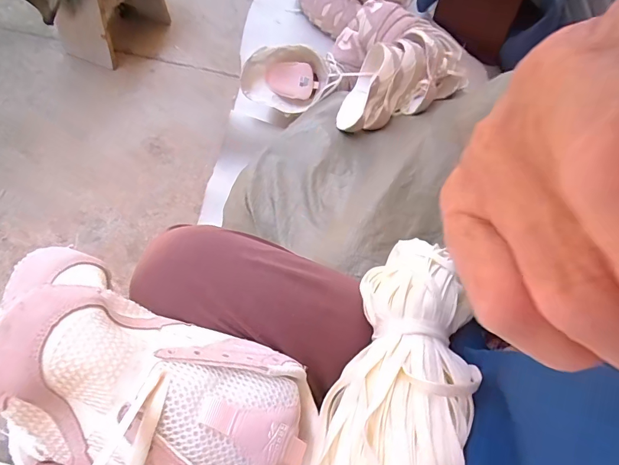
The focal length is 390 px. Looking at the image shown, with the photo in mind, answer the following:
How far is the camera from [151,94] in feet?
3.710

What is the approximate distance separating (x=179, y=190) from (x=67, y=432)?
2.497ft

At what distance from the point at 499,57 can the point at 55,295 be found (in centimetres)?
153.0

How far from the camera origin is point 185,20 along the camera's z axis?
1.365 meters

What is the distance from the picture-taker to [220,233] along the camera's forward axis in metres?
0.321

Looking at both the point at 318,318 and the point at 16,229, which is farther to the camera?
the point at 16,229

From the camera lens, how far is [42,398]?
201 mm

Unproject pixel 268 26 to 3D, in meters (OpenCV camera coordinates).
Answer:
(-0.149, -0.746, 1.405)

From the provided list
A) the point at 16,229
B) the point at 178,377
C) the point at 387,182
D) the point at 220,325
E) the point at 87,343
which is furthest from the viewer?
the point at 16,229

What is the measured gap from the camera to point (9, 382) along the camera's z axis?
0.189 m

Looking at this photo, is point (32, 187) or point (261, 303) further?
point (32, 187)

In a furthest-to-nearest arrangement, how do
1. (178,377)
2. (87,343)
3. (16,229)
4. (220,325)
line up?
(16,229)
(220,325)
(178,377)
(87,343)

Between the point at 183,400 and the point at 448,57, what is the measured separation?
2.806ft

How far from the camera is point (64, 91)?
3.494ft

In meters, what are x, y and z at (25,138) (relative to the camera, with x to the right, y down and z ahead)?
(-0.710, -0.234, 0.968)

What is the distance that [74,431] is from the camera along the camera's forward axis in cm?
21.3

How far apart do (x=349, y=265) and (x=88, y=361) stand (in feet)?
1.314

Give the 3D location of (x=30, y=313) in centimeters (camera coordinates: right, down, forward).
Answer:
(-14.4, 4.2, 20.1)

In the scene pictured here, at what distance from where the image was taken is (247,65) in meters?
0.901

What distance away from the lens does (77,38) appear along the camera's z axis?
1.137 metres

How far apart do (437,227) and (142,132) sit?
2.658ft

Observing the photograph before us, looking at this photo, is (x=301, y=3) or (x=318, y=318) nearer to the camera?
(x=318, y=318)

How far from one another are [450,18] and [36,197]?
4.606 ft
